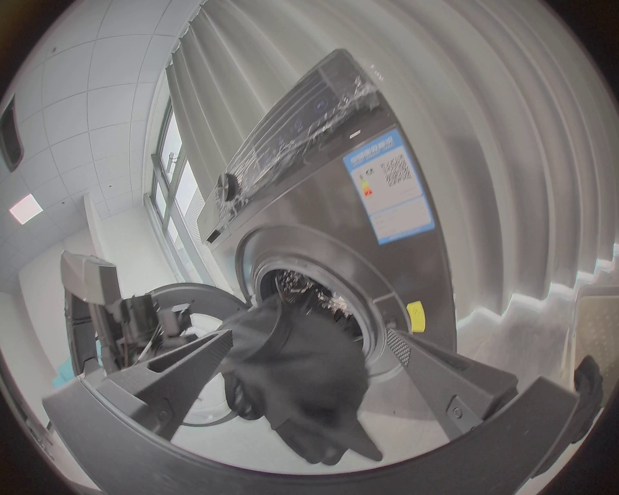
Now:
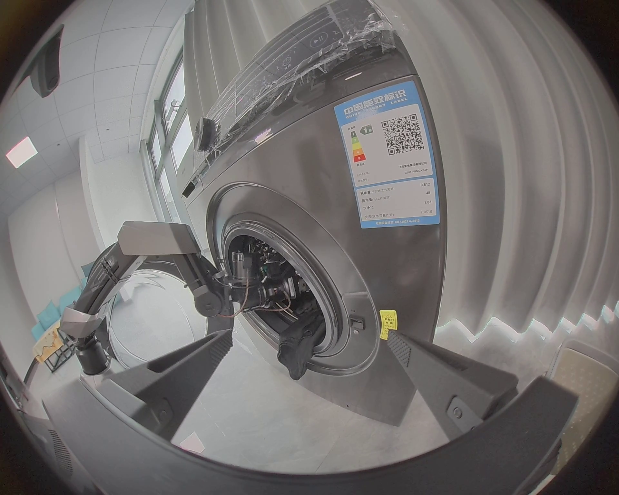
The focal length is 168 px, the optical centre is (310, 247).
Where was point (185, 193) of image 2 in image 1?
[209, 240]
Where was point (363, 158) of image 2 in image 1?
[370, 192]
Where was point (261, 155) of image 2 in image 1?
[286, 201]
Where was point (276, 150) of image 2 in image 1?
[299, 196]
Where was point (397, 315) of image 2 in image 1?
[423, 304]
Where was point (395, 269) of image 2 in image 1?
[411, 268]
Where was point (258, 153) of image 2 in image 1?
[283, 199]
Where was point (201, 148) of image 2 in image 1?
[227, 199]
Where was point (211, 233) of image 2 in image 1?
[241, 273]
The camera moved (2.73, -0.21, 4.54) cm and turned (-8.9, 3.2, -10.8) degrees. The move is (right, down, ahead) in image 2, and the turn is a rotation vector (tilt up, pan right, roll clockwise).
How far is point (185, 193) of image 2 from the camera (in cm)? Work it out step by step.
In image 1: (209, 240)
Lens distortion: too large to triangulate
Depth ≈ 37.6 cm
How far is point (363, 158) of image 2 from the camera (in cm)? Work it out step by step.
In image 1: (370, 192)
Lens distortion: too large to triangulate
Depth ≈ 12.1 cm
